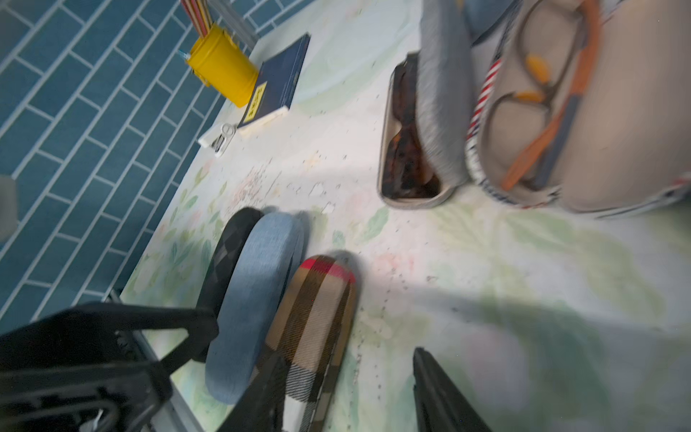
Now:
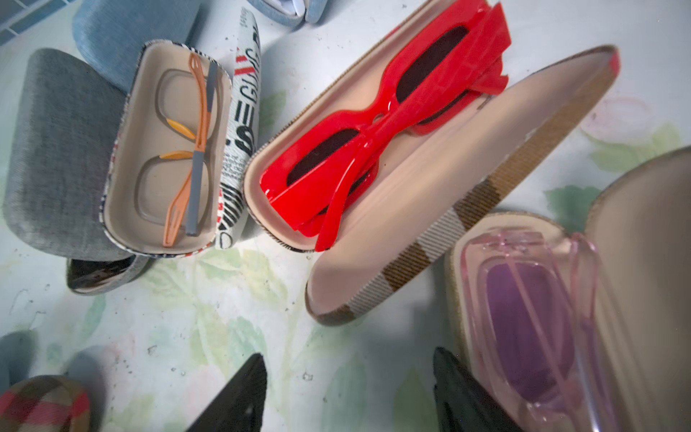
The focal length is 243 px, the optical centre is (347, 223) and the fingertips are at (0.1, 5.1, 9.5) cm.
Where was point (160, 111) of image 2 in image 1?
[522, 45]
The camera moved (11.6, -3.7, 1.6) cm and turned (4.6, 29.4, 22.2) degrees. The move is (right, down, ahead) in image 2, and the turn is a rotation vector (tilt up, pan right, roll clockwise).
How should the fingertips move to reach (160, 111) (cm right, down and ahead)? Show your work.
In image 1: (522, 45)
Lens distortion: small
Corrected for the turn = (522, 45) rotated by (-4.6, -29.4, -22.2) degrees = (314, 72)
Shift in x = 314 - 160 = 154 px
Pixels from centre = 314 - 347 = -33 px
Depth = (focal length * move right - pixels from centre * move ahead) / shift = (243 * 11.6 - (-33) * 1.6) / 154 = (2818.8 - (-52.8)) / 154 = 2871.6 / 154 = 18.6 cm
Right of the camera ~ -14.4 cm
Down from the camera ~ -8.0 cm
Offset = (right, down, depth) - fingertips = (-14.4, -8.0, 18.6) - (0.1, 5.1, 9.5) = (-14.5, -13.1, 9.1) cm
Between the fingers? no
